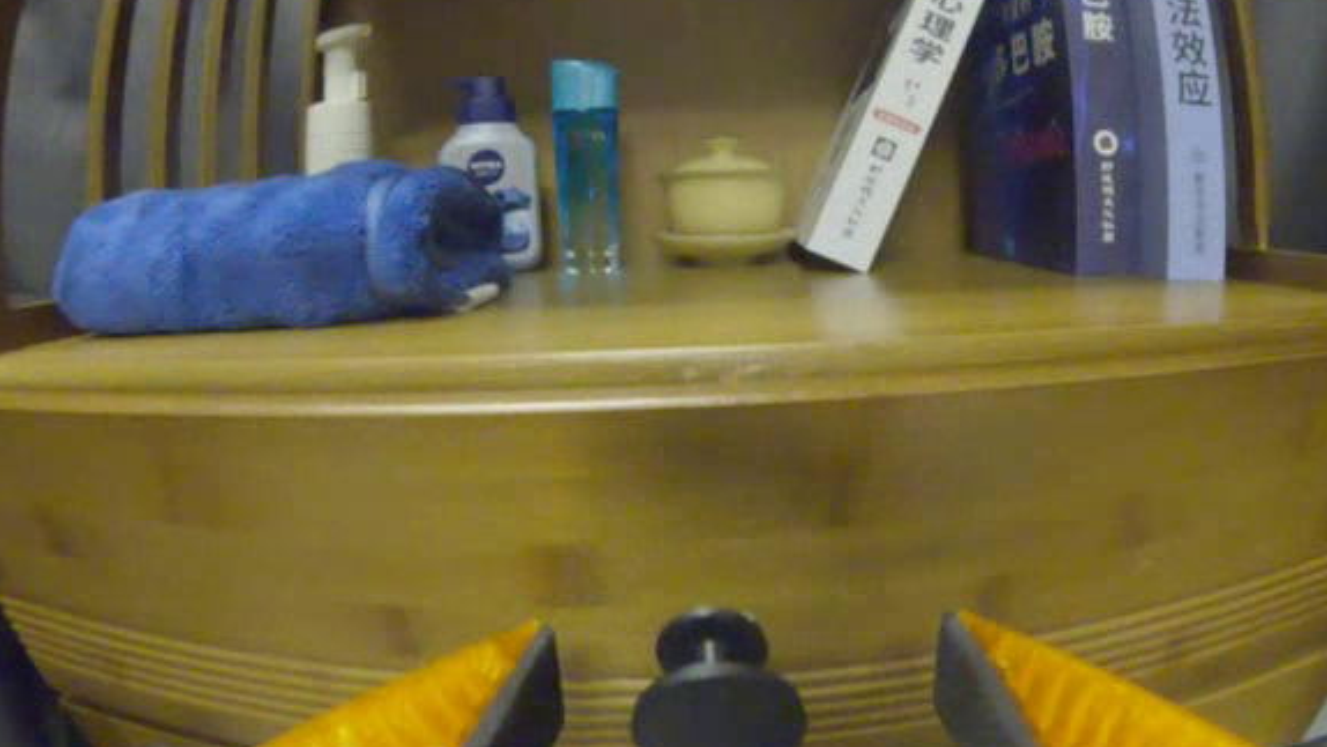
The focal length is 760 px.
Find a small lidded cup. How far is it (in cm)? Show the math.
Location: (724, 197)
Edges: (666, 201), (787, 201)
Size in pixels = 787 − 666 = 121 px
Real size ≈ 6.8 cm
Depth = focal length × real size ÷ size in pixels = 760 × 6.8 ÷ 121 = 42.7 cm
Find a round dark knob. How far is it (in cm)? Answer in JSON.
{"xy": [717, 697], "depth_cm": 13.8}
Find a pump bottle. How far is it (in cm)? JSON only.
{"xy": [338, 100], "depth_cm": 39.8}
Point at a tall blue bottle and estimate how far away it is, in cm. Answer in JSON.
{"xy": [586, 165], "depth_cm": 42.7}
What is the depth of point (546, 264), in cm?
47.1
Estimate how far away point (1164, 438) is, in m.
0.181
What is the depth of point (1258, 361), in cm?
18.2
